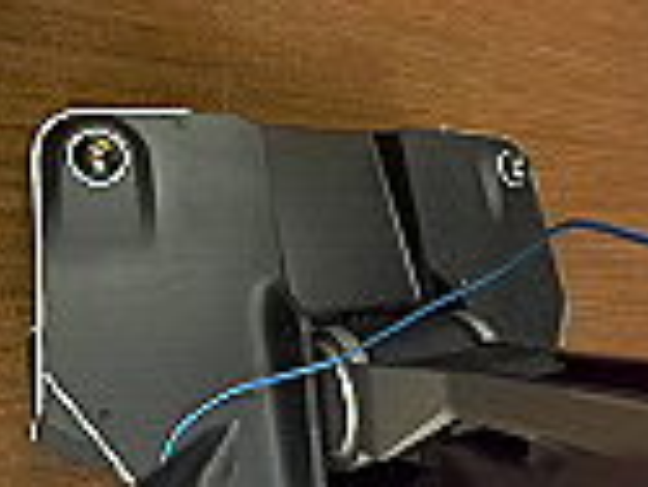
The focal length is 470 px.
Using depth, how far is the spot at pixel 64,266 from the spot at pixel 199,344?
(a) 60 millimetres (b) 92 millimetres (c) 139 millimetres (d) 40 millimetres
(c) 139 millimetres
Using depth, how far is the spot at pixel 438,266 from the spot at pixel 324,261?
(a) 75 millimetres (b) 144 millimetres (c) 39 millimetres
(b) 144 millimetres
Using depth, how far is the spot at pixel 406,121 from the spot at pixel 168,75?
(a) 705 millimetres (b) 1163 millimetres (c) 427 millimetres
(c) 427 millimetres
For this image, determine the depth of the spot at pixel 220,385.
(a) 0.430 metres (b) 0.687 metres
(a) 0.430 metres
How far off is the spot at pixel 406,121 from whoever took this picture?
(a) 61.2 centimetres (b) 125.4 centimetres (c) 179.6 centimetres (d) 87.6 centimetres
(d) 87.6 centimetres
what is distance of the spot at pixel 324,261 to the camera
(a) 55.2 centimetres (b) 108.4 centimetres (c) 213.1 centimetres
(a) 55.2 centimetres
